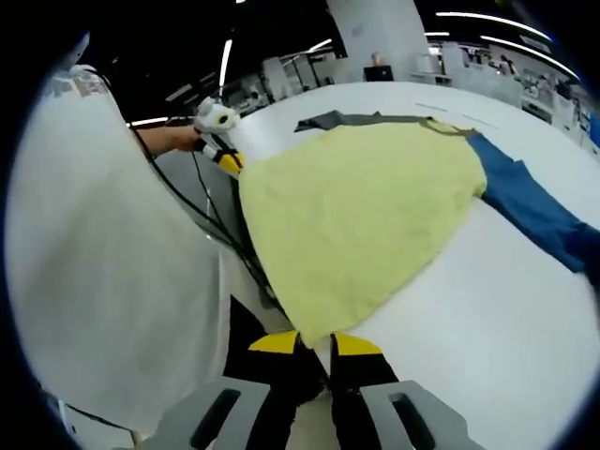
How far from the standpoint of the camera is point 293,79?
4146mm

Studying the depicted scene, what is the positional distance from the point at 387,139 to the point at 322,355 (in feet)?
1.117

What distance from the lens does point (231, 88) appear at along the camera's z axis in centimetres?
402.0

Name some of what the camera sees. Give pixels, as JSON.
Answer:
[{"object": "blue sleeve", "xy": [531, 212]}]

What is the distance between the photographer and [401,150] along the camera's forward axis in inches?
10.23

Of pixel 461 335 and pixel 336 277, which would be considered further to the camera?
pixel 336 277

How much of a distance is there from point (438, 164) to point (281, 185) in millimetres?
228

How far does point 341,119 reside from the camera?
17.58 inches

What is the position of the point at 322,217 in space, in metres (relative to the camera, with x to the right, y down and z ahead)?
(0.014, -0.025, 0.210)

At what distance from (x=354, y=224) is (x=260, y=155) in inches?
14.04

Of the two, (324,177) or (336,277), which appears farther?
(324,177)

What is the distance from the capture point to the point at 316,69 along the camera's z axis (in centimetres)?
378.2

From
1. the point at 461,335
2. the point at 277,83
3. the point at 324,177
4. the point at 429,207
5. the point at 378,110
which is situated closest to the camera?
the point at 461,335

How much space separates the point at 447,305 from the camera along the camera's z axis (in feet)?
0.363

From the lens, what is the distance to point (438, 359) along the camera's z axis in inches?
3.53

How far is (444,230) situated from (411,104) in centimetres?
55.8

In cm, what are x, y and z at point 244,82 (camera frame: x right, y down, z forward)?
(-183.3, -437.8, 401.1)

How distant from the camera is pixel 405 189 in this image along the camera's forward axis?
0.198 meters
